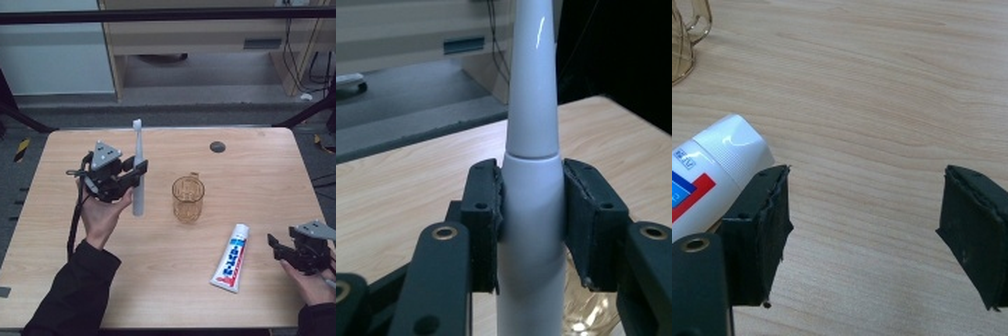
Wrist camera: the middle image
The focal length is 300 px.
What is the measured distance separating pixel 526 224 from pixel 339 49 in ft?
4.280

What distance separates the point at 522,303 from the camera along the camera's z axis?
10.3 cm

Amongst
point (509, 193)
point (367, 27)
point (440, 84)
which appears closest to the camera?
point (509, 193)

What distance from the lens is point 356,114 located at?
59.81 inches

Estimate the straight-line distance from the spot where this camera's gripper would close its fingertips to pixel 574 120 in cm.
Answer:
46.7

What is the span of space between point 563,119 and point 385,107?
128.5cm

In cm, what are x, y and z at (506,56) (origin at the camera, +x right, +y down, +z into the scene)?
(1.0, -56.8, 154.9)

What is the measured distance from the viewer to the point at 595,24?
1.253 m

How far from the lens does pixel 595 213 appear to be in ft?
0.249

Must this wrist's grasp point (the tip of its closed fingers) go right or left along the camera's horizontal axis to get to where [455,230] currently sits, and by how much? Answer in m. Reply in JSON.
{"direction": "left", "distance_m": 0.019}

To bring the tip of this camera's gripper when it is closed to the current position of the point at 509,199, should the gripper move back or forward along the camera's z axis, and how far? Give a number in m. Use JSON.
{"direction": "back", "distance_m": 0.020}

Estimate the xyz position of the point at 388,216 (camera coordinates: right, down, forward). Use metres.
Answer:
(-0.136, 0.057, 0.356)

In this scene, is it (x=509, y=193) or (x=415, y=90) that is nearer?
(x=509, y=193)

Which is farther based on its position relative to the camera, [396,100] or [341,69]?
[396,100]

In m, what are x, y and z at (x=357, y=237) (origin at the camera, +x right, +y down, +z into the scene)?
(-0.161, 0.076, 0.331)

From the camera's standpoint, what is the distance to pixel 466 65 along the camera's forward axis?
1.926m

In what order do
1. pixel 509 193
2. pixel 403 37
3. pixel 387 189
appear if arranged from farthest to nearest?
1. pixel 403 37
2. pixel 387 189
3. pixel 509 193

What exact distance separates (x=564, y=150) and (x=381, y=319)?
44.2cm

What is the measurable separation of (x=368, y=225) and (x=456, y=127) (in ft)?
3.893

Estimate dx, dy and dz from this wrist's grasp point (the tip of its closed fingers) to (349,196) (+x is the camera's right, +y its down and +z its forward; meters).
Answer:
(-0.201, 0.028, 0.261)

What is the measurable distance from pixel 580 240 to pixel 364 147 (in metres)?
1.398

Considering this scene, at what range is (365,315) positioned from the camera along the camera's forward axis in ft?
0.189

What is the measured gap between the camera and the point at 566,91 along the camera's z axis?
149.0 centimetres

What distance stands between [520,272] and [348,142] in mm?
1439

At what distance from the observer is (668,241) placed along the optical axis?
68 millimetres

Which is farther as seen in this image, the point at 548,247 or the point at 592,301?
the point at 592,301

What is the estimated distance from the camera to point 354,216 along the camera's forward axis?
1.155 ft
